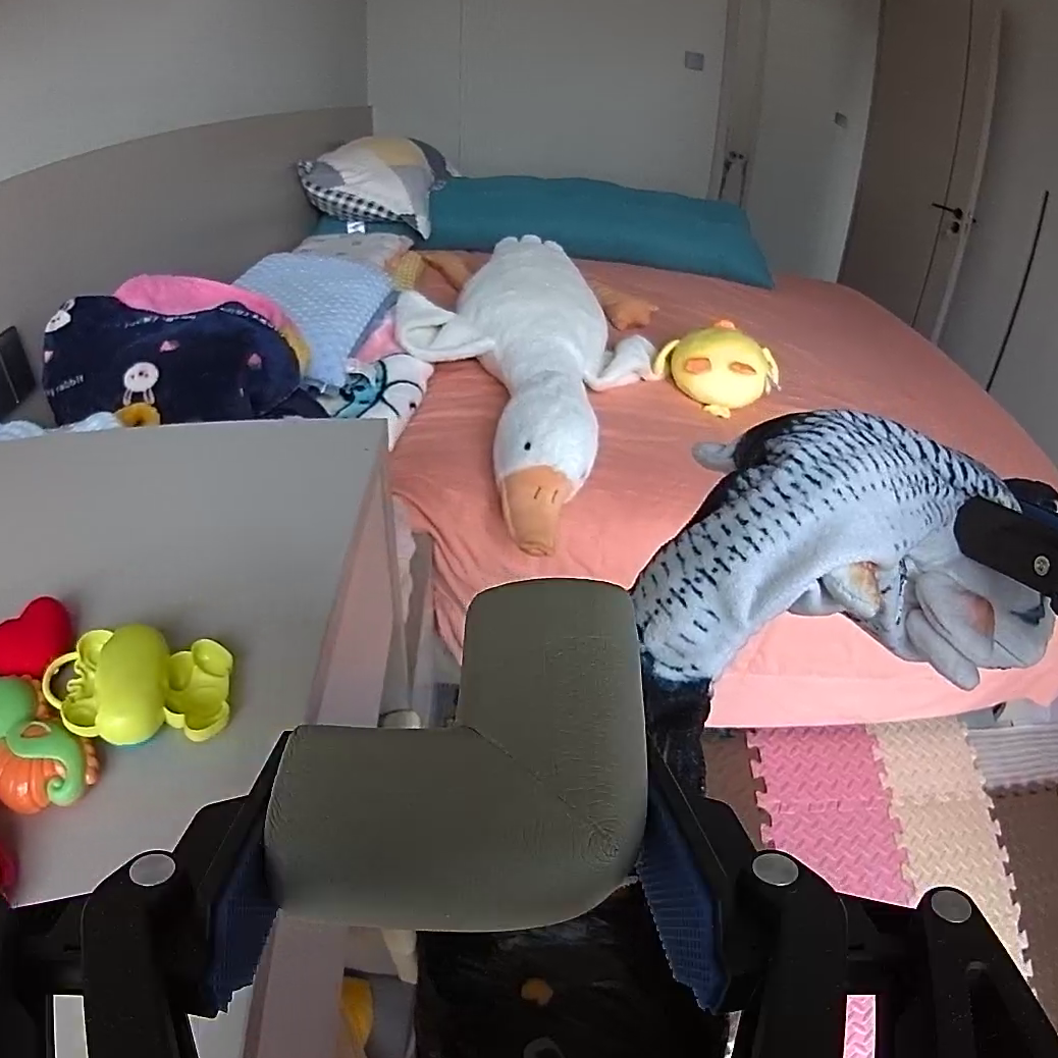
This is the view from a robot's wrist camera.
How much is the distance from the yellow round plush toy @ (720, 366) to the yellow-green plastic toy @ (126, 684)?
~1038 mm
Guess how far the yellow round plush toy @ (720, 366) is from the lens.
966 mm, roughly.
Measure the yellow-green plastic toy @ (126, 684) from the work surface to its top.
It stands 34 mm high.
